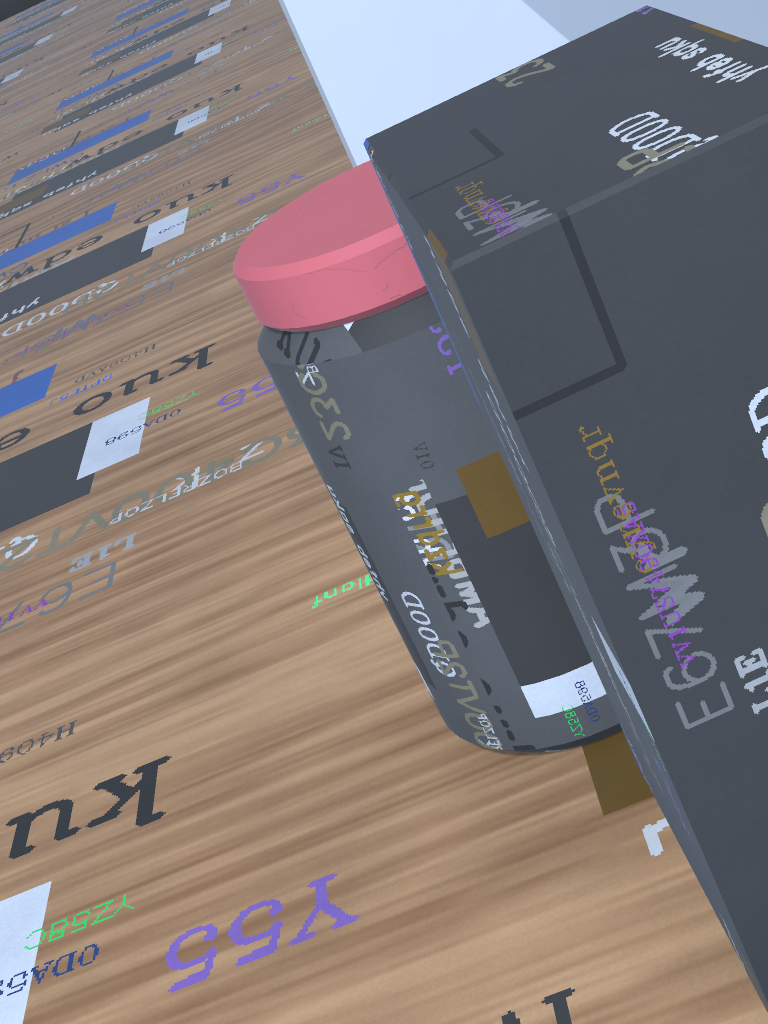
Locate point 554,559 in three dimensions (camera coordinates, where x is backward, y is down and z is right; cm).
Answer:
(-28.6, 0.9, 3.1)

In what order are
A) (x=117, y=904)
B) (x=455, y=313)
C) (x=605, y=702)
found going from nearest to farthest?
(x=455, y=313) < (x=605, y=702) < (x=117, y=904)

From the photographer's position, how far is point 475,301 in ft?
0.664

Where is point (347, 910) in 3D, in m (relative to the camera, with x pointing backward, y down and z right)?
(-0.345, 0.087, -0.008)

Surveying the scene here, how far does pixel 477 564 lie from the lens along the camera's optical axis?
334 mm

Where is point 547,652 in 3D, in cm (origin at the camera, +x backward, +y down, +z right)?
(-34.3, 3.0, 3.5)

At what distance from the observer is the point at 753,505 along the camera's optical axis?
219mm

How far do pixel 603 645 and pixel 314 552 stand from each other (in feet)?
0.855

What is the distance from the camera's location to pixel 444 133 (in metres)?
0.260

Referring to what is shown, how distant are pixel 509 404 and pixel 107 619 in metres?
0.342

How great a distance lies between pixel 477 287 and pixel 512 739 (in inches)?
6.93

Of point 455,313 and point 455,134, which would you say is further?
point 455,134

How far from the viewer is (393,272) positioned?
1.009ft

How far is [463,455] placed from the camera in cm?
32.2

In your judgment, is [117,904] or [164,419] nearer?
[117,904]

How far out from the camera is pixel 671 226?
0.663 feet

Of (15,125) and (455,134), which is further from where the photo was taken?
(15,125)

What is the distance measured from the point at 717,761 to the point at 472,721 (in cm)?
13.1

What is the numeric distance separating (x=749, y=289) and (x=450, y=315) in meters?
0.060

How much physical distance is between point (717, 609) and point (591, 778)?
132mm

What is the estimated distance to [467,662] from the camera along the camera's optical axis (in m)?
0.350

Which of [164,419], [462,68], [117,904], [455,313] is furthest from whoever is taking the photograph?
[164,419]

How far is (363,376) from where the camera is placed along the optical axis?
0.316m
